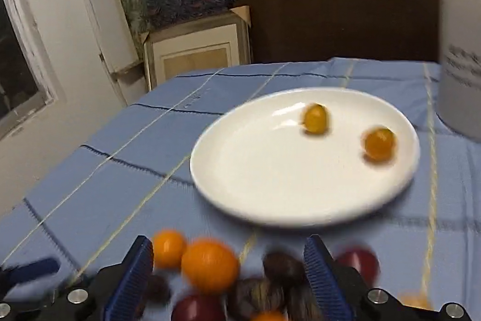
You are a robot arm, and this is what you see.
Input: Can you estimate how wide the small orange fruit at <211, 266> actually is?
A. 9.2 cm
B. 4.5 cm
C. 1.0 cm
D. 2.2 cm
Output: B.
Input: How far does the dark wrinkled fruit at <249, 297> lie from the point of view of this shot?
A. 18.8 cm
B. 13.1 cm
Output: A.
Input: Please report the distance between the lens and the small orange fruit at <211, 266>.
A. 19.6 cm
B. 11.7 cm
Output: A.
